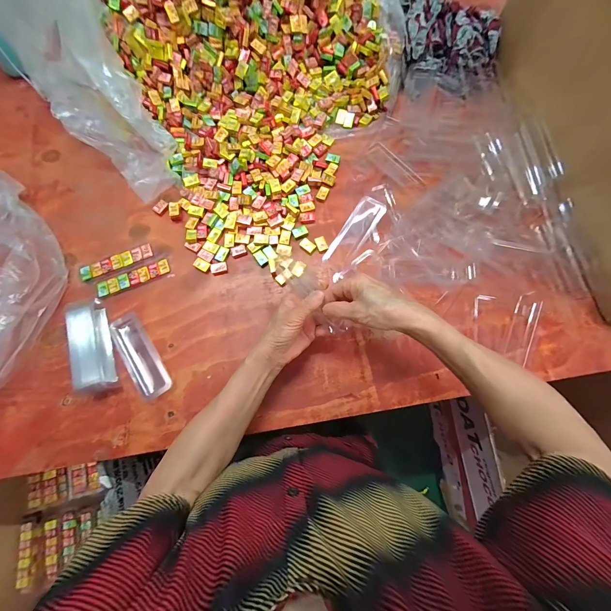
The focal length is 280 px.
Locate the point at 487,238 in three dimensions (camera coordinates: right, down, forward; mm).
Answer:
(298, -109, 453)

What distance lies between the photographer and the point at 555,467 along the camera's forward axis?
24.3cm

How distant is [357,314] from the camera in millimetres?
317

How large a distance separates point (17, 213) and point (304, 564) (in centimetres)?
62.3

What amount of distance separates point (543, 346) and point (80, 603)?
1.933ft

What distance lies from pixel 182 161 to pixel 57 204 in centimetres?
24.8

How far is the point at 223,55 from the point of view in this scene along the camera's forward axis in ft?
1.746

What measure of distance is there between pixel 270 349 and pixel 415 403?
23.3cm

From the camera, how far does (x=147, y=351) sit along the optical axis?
422 millimetres

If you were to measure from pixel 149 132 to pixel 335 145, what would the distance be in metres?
0.326

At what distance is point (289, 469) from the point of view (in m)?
0.325

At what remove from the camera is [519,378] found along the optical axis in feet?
0.903

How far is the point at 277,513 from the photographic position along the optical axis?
269mm

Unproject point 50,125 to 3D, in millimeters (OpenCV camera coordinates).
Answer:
(-535, -377, 580)

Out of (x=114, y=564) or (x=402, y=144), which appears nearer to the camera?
(x=114, y=564)

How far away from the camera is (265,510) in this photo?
26.9 centimetres

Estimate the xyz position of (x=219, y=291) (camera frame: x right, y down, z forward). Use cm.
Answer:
(-14.2, -2.4, 45.9)

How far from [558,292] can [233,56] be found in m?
0.711

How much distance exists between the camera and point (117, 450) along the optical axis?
1.315ft

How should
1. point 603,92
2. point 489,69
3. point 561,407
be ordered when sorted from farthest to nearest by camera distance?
point 489,69
point 603,92
point 561,407

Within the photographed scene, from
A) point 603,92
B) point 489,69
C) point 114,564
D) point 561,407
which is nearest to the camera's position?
point 114,564

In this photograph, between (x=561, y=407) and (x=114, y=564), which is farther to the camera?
(x=561, y=407)

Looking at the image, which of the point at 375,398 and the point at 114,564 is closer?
the point at 114,564
